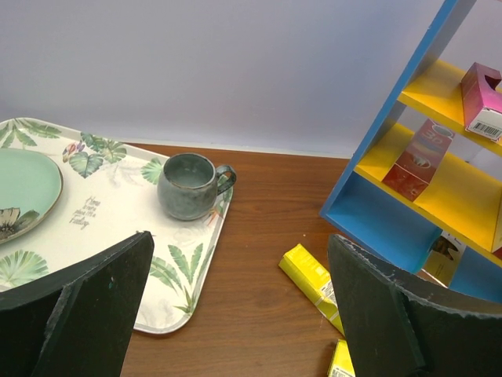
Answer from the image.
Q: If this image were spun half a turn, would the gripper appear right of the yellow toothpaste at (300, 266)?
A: yes
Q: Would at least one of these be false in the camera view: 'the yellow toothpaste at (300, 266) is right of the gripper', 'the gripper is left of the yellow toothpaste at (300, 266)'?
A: no
